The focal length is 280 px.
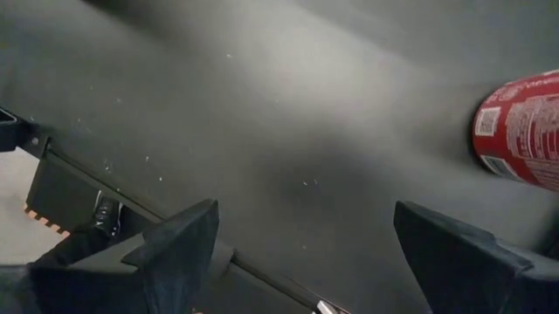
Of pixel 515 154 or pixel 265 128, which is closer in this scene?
pixel 515 154

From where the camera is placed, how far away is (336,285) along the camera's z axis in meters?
0.215

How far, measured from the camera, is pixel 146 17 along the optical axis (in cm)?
21.6

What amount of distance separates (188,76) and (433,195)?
200 mm

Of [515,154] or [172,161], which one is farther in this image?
[172,161]

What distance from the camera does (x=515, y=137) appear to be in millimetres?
144

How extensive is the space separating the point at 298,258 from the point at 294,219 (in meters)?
0.031

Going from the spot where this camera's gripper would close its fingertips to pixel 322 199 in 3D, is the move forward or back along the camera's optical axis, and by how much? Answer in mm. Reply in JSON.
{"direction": "forward", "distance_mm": 101}

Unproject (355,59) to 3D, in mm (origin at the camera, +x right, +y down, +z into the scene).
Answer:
(52, -69, 196)

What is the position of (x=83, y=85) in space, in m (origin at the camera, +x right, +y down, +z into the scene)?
(-0.162, -0.061, 0.230)

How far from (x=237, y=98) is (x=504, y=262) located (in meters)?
0.184

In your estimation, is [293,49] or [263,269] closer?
[293,49]

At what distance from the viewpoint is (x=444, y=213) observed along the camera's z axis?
0.198m

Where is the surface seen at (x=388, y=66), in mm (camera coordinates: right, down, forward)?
(74, -63, 194)

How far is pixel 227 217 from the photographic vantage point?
22.2 cm

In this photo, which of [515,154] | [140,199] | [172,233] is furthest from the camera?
[140,199]

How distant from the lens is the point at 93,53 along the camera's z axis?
225mm

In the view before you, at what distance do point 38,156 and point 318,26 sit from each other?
25.8 centimetres

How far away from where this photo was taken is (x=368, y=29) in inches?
7.60

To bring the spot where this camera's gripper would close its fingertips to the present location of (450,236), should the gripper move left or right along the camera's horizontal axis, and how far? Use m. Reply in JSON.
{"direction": "right", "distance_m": 0.035}

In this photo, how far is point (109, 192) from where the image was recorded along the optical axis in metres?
0.236

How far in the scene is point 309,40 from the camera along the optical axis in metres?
0.200

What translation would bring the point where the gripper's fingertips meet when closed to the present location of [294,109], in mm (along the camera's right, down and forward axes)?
(0, -54, 97)

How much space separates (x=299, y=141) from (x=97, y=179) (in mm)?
173

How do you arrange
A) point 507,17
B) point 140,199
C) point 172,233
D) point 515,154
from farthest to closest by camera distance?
point 140,199, point 507,17, point 515,154, point 172,233

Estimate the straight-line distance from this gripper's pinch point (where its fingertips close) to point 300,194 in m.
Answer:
0.103

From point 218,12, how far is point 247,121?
83 millimetres
